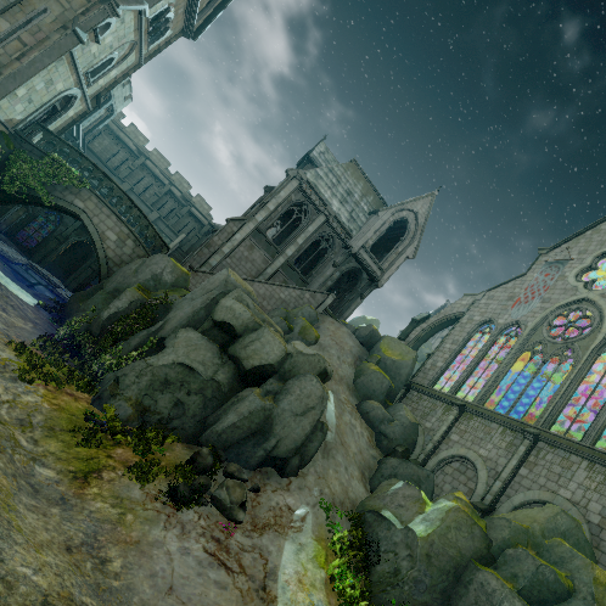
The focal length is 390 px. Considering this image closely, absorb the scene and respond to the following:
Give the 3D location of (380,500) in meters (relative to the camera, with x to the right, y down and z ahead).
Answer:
(3.19, 8.16, 15.19)

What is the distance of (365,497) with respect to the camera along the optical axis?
1634 centimetres

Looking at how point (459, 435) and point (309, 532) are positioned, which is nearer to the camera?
point (309, 532)

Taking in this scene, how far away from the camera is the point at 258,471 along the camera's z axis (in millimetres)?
14012

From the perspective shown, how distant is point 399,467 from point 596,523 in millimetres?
8004

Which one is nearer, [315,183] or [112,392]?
[112,392]

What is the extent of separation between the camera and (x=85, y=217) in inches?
925

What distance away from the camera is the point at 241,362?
16336mm

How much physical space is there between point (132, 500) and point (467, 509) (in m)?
12.0

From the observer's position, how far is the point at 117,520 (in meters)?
9.59

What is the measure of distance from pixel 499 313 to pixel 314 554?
2159 cm

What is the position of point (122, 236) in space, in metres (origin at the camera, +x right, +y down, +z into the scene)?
(-10.49, -3.76, 24.25)

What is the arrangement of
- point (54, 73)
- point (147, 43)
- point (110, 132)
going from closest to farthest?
point (54, 73), point (147, 43), point (110, 132)

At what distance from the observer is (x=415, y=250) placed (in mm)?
33952

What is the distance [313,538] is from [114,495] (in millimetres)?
6341

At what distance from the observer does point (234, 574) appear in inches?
386

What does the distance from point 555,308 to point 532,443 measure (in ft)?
33.1

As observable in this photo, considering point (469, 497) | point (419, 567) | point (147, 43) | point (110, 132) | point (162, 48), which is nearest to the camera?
point (419, 567)

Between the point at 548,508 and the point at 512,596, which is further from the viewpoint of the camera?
the point at 548,508

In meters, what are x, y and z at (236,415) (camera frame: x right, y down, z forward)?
(-2.40, 4.20, 14.29)

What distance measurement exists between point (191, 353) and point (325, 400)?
5.80 metres

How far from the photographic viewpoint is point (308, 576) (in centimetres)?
1106

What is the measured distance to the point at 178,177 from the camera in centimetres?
4556
